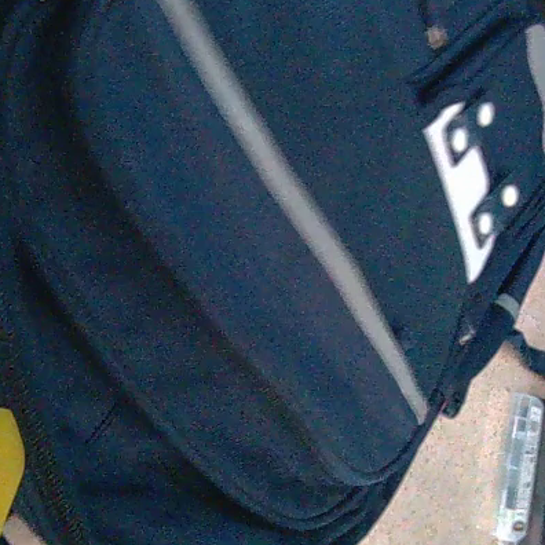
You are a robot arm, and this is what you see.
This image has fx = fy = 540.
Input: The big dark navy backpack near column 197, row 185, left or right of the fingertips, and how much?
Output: Just about 3.0 centimeters to the left.
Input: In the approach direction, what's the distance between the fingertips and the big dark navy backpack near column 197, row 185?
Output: About 10.0 centimeters, forward only.
